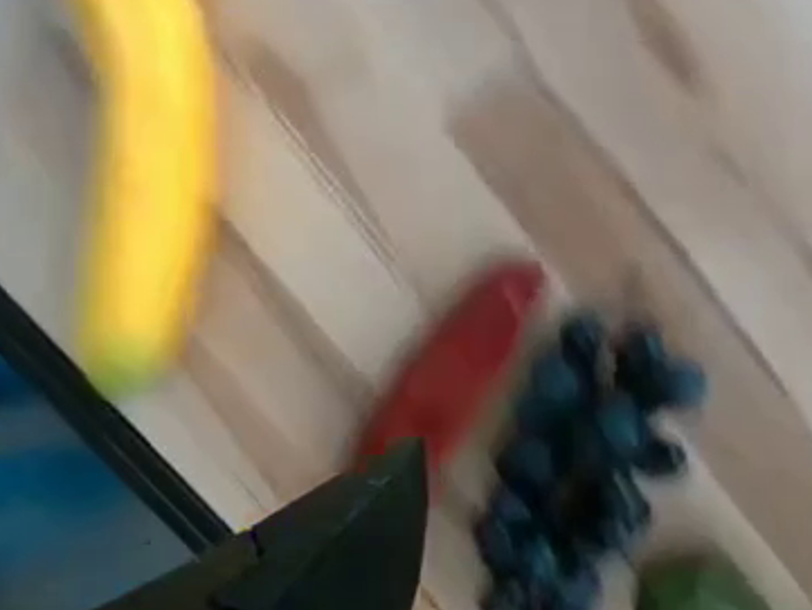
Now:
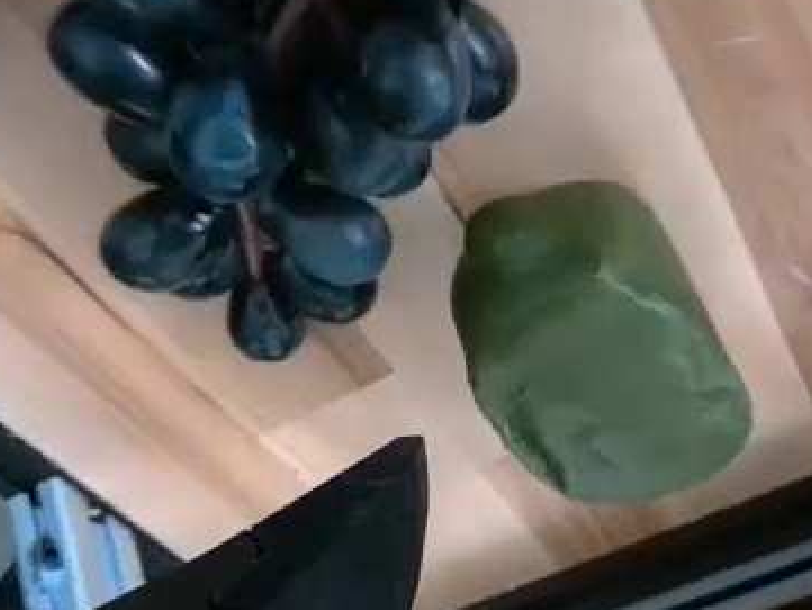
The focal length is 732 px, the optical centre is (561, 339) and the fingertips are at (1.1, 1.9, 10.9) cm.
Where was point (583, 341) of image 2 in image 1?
out of view
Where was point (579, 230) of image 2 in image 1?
[687, 577]
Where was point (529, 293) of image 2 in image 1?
out of view
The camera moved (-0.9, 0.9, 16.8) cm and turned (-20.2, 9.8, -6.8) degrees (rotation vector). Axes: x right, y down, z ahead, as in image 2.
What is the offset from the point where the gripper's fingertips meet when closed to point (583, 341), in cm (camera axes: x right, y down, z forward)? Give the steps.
In image 1: out of view, so can't triangulate
Depth by eye ≈ 13.1 cm
Right of the camera = (x - centre x) * depth / focal length = (583 - 561) * 13.1 / 732 = 0.4 cm
Down from the camera = (y - centre y) * depth / focal length = (341 - 339) * 13.1 / 732 = 0.0 cm
Offset = (right, down, depth) - fingertips = (0.4, 0.0, 13.1) - (1.1, 1.9, 10.9) = (-0.7, -1.9, 2.2) cm
Would closing now pinch that exact spot? no
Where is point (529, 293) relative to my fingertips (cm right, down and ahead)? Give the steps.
In image 1: out of view, so can't triangulate
Depth by eye ≈ 13.2 cm
Right of the camera = (x - centre x) * depth / focal length = (529 - 561) * 13.2 / 732 = -0.6 cm
Down from the camera = (y - centre y) * depth / focal length = (293 - 339) * 13.2 / 732 = -0.8 cm
Offset = (right, down, depth) - fingertips = (-0.6, -0.8, 13.2) - (1.1, 1.9, 10.9) = (-1.7, -2.7, 2.3) cm
Would closing now pinch that exact spot? no
